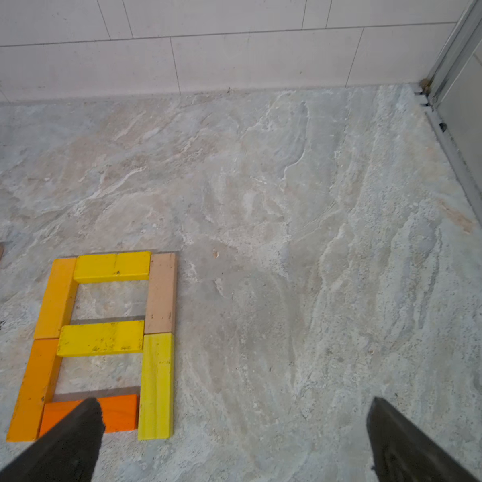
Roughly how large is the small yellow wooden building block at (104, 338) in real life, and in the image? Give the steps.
Physical size ≈ 9.1 cm
Edges: (59, 342), (143, 336)
Apparent size = √((143 − 59)² + (342 − 336)²) = 84 px
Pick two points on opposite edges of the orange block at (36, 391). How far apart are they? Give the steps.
Physical size ≈ 3.3 cm
Edges: (20, 387), (52, 395)
Apparent size = √((52 − 20)² + (395 − 387)²) = 33 px
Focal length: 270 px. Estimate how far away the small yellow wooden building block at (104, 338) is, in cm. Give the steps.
Depth = focal length × physical size / apparent size = 270 × 9.1 / 84 = 29.2 cm
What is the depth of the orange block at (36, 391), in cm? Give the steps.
Depth = focal length × physical size / apparent size = 270 × 3.3 / 33 = 27.0 cm
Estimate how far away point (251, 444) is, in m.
0.254
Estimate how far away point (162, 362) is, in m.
0.277
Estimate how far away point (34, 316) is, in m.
0.320
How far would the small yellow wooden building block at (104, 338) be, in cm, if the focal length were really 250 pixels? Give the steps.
Depth = focal length × physical size / apparent size = 250 × 9.1 / 84 = 27.1 cm
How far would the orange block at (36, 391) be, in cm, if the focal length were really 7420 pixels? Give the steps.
Depth = focal length × physical size / apparent size = 7420 × 3.3 / 33 = 742.0 cm
